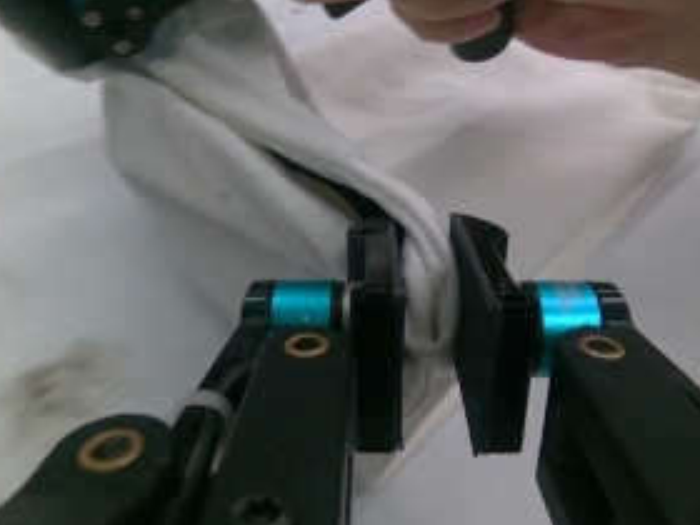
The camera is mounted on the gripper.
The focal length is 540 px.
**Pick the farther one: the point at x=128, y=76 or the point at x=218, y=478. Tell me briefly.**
The point at x=128, y=76.

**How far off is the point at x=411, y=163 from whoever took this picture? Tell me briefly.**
Approximately 234 mm.

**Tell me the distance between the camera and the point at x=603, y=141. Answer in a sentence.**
The camera is 268 mm from the point at x=603, y=141.

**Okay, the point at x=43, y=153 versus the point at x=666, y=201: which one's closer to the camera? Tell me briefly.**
The point at x=43, y=153.

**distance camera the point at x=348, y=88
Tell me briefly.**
260 mm or so.

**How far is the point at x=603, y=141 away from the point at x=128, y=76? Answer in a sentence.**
They're about 231 mm apart.

